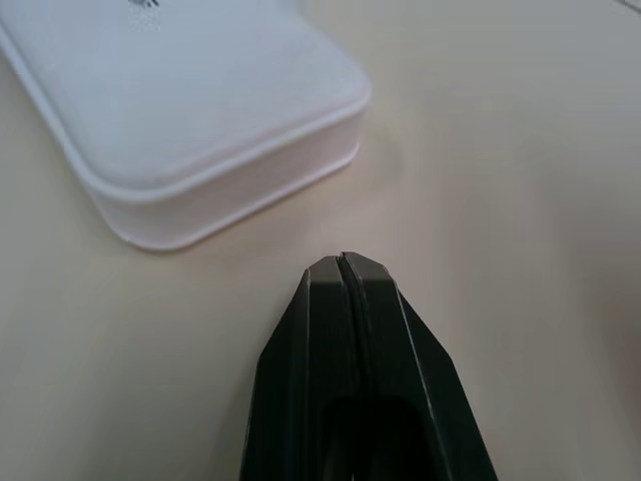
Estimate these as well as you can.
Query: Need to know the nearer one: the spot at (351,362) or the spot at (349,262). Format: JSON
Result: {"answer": "spot at (351,362)"}
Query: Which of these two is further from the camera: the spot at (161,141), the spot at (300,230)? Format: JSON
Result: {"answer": "spot at (300,230)"}
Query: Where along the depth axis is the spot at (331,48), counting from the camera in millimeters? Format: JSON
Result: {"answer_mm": 107}
